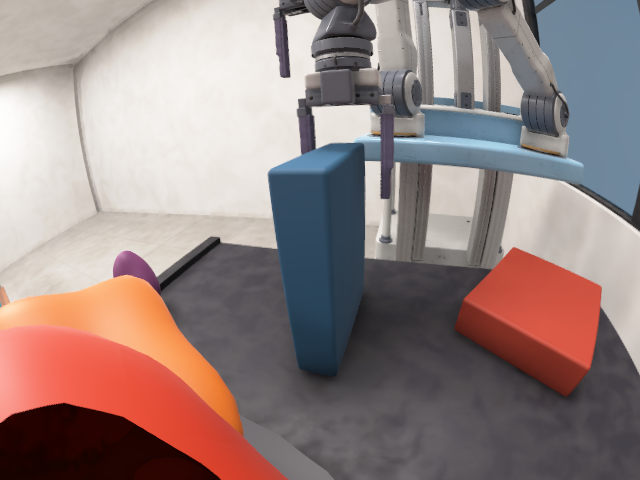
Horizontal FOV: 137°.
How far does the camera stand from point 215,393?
0.228 ft

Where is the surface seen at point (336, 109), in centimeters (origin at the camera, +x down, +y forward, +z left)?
(-119.0, 224.6, -15.0)

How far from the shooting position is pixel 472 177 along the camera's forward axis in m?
2.126

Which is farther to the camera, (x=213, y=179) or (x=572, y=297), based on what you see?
(x=213, y=179)

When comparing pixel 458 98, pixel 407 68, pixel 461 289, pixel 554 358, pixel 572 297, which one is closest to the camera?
pixel 554 358

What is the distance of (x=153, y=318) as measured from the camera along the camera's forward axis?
3.53 inches

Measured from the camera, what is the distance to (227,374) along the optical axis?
0.973 feet

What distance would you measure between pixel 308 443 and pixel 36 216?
5.639 m

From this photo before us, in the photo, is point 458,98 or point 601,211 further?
point 601,211

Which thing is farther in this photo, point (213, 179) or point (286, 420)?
point (213, 179)

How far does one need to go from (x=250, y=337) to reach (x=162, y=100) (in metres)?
3.603

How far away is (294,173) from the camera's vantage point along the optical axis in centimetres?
19.2

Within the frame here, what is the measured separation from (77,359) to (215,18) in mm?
3376

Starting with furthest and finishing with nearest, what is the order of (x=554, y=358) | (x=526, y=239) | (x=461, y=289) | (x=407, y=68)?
1. (x=526, y=239)
2. (x=407, y=68)
3. (x=461, y=289)
4. (x=554, y=358)

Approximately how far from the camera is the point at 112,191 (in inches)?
150.03

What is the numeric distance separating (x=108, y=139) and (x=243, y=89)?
293.2cm

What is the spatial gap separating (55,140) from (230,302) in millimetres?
5634

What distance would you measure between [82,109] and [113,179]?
1.734 meters

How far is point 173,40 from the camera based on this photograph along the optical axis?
2291 millimetres

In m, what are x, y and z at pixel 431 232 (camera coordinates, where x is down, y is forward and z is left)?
(-0.031, 1.035, -0.457)

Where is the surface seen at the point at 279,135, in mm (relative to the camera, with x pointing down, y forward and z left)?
(-1043, 2520, 404)

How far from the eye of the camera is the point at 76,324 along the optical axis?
66mm

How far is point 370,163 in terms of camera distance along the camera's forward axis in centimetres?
238.3
